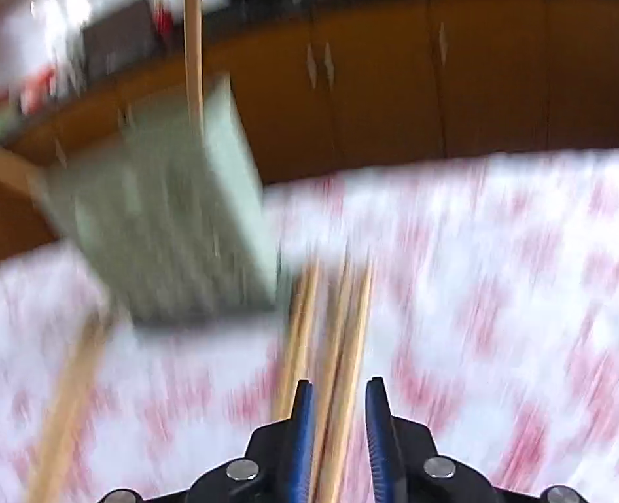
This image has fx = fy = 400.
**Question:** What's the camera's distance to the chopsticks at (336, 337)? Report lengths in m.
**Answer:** 0.25 m.

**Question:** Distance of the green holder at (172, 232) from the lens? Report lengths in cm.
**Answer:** 23 cm.

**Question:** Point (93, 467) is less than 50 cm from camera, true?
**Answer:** Yes.

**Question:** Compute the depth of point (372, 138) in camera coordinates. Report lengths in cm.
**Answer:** 140 cm.

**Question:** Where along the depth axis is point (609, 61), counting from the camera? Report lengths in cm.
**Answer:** 104 cm.

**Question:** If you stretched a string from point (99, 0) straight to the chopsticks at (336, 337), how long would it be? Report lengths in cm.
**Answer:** 219 cm.

